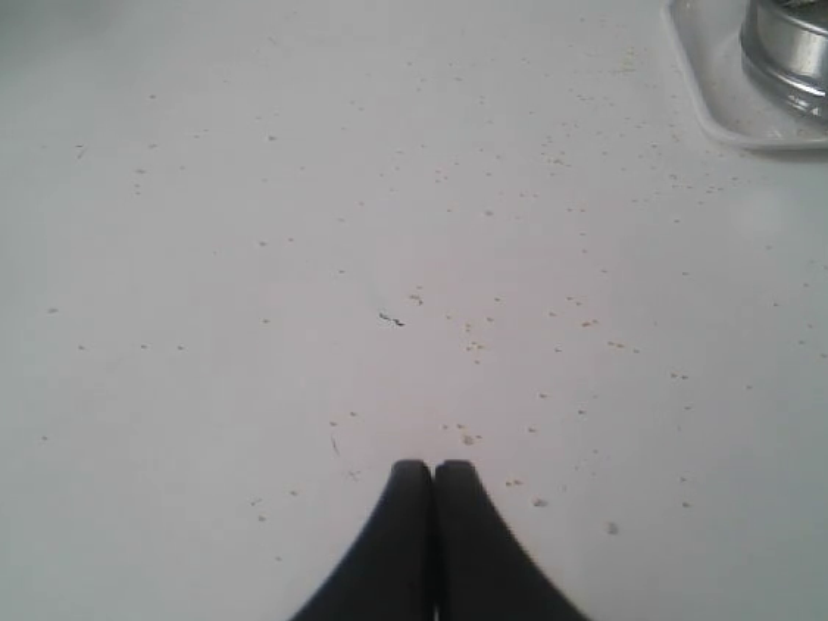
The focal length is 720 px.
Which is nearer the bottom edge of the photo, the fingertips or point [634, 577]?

Point [634, 577].

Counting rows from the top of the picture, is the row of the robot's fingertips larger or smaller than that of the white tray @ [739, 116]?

Larger.

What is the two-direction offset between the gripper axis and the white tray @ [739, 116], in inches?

Right 7.0 in; up 1.4 in.

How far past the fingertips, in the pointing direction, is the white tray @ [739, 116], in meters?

0.324 m.

